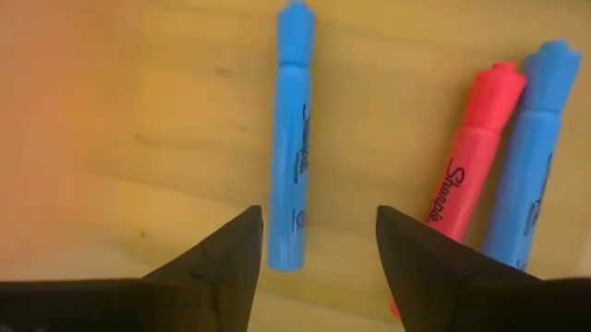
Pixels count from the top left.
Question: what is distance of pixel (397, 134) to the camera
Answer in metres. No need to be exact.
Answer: Around 0.14 metres.

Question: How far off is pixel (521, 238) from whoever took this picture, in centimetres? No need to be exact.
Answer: Around 12 centimetres.

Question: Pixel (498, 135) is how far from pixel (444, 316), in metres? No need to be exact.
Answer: Around 0.09 metres.

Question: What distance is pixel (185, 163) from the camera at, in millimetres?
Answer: Around 159 millimetres.

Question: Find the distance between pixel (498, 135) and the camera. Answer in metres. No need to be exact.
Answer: Around 0.12 metres.

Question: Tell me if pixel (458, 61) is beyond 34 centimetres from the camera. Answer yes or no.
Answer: No.

